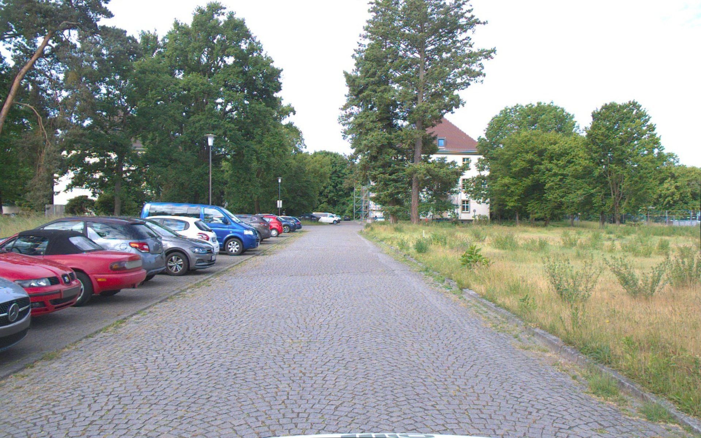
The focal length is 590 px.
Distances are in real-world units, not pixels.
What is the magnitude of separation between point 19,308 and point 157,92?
68.2m

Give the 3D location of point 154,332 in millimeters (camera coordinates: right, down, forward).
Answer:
(-2728, 1504, 7957)

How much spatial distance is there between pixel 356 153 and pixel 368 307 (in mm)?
57050

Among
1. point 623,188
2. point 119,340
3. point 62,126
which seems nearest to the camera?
point 119,340

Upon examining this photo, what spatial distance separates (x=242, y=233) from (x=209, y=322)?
1537 centimetres

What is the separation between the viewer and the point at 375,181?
2597 inches

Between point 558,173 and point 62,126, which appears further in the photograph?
point 558,173

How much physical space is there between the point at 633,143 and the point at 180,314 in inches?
2005

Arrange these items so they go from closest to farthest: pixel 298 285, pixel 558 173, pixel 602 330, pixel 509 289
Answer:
pixel 602 330 → pixel 509 289 → pixel 298 285 → pixel 558 173

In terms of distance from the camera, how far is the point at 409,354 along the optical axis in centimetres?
655

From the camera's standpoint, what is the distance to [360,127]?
212 feet

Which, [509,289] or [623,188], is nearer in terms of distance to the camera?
[509,289]

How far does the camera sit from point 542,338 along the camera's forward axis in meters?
7.85

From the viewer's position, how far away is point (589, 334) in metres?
7.12

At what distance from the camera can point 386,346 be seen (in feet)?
22.8

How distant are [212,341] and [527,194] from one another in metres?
70.9

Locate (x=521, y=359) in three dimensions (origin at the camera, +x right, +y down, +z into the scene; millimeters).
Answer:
(1849, 1542, 6608)

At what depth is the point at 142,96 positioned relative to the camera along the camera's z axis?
60.9 meters

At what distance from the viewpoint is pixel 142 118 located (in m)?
60.8

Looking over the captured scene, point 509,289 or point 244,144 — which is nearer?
point 509,289

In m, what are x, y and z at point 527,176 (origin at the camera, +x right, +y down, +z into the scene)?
(20.32, -4.44, 70.00)

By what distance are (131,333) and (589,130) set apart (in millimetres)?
51872

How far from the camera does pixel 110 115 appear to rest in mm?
60607
